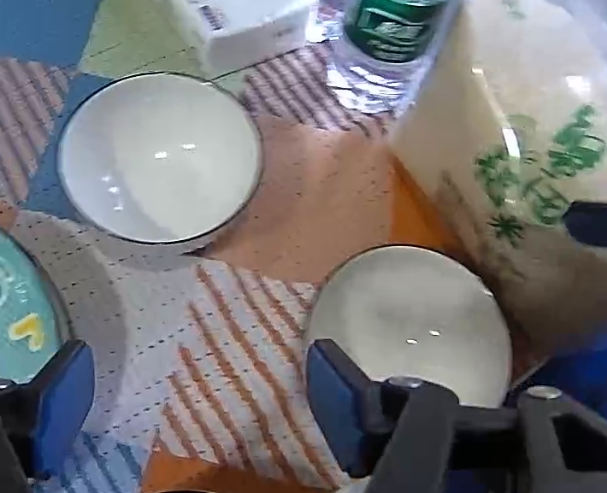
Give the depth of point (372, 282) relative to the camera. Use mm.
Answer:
From the lens, point (372, 282) is about 365 millimeters away.
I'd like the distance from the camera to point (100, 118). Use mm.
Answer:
From the lens, point (100, 118) is about 368 millimeters away.
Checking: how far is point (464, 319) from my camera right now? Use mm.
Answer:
Point (464, 319) sits 364 millimeters from the camera.
